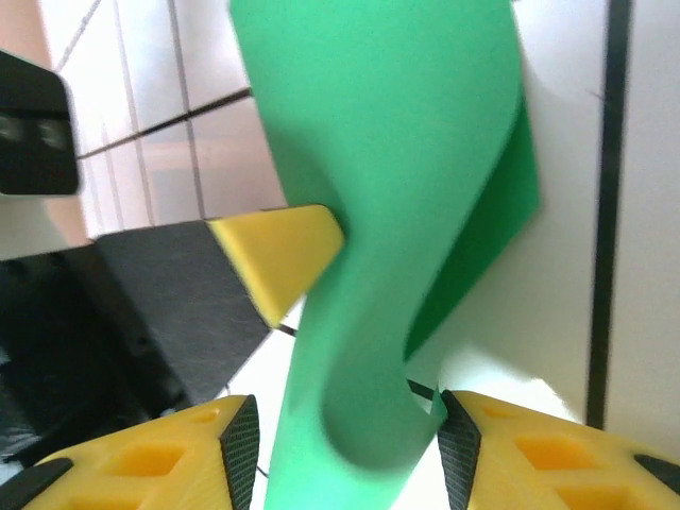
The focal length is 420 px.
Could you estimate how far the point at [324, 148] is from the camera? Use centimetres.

13.8

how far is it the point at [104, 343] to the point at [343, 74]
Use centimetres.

10.6

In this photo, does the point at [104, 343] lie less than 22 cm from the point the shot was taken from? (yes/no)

yes

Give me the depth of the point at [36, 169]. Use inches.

5.3

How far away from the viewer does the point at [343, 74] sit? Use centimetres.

12.5

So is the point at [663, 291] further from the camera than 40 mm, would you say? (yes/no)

yes

